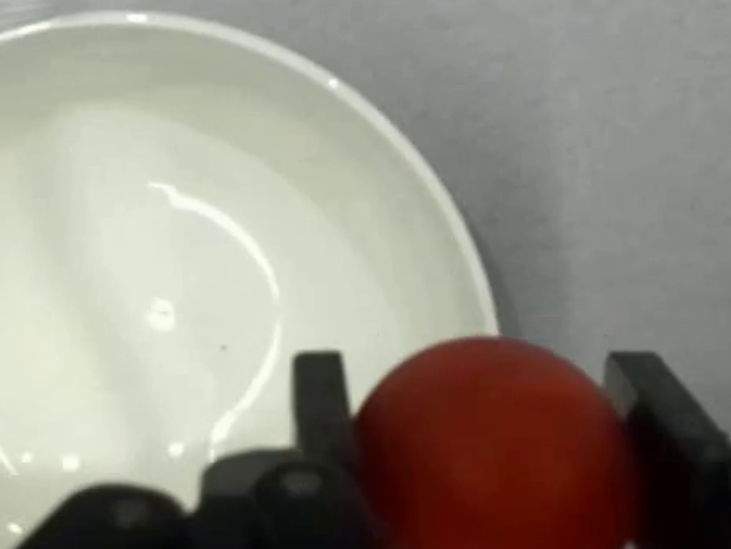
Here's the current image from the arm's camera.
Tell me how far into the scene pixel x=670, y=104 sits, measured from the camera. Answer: 0.332 metres.
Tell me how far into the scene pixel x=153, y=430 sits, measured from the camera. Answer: 0.343 metres.
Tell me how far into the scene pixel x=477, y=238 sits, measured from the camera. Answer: 0.342 metres.
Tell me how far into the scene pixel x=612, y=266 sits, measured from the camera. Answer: 0.343 metres.
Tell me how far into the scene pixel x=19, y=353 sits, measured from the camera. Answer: 0.332 metres.
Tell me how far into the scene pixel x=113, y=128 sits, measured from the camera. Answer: 0.316 metres.
